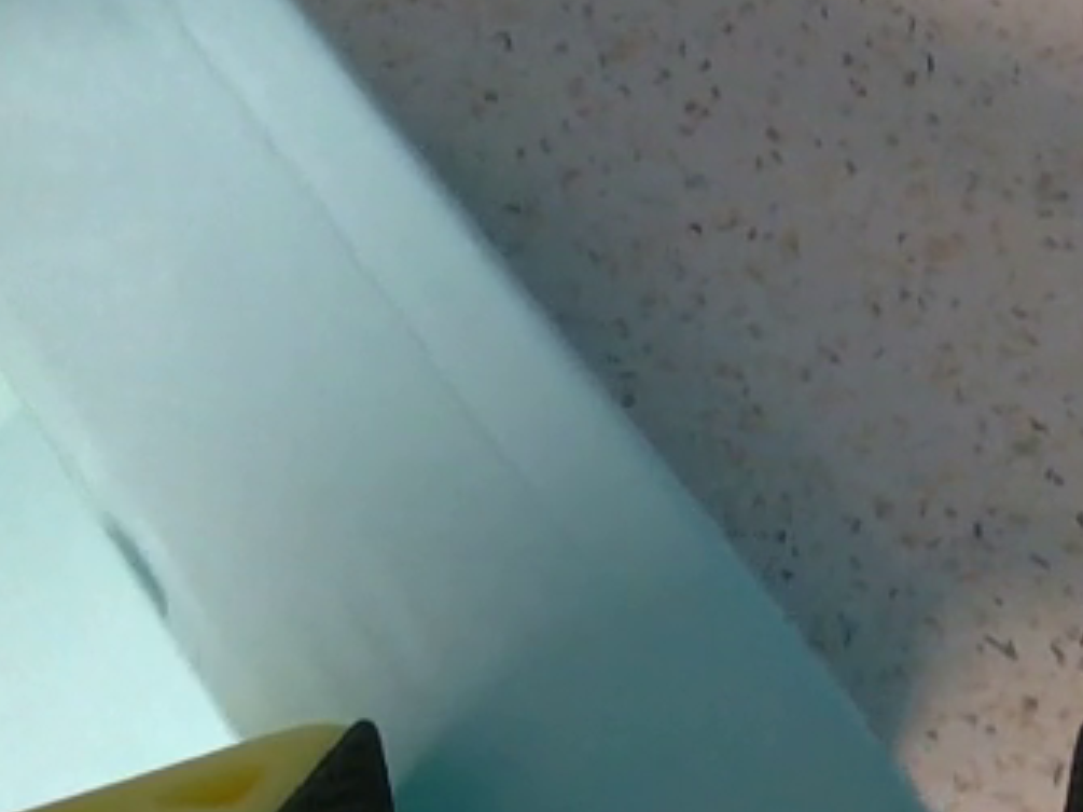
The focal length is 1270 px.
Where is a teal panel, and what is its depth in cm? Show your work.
Pixel: (318, 402)
Edge pixels: (126, 545), (521, 291)
Span in the image = sqrt((521 - 126)^2 + (545 - 291)^2) = 470 px
True span ≈ 4.0 cm
Depth = focal length * true span / span in the image = 1270 * 4.0 / 470 = 10.8 cm
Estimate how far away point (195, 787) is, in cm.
7.9
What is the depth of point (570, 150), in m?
0.223
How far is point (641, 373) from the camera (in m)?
0.212
